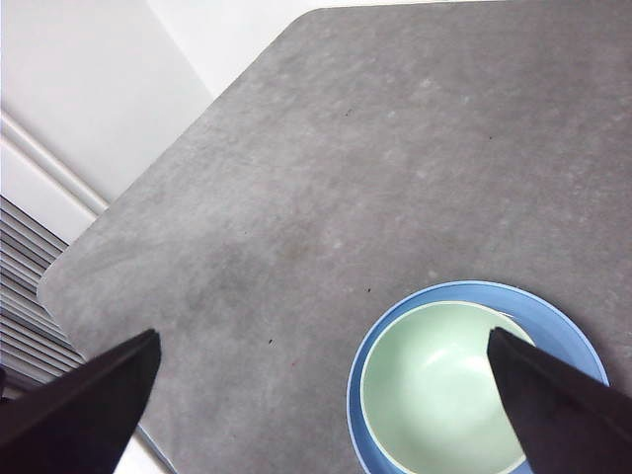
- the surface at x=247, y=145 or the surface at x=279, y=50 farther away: The surface at x=279, y=50.
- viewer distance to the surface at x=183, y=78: 139 cm.
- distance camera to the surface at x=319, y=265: 53 cm.
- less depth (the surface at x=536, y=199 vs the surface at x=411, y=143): The surface at x=536, y=199.
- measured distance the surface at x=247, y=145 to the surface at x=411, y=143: 30 cm.
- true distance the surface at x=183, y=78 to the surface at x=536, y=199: 122 cm.
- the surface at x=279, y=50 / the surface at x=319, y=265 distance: 58 cm.
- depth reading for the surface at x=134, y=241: 71 cm.
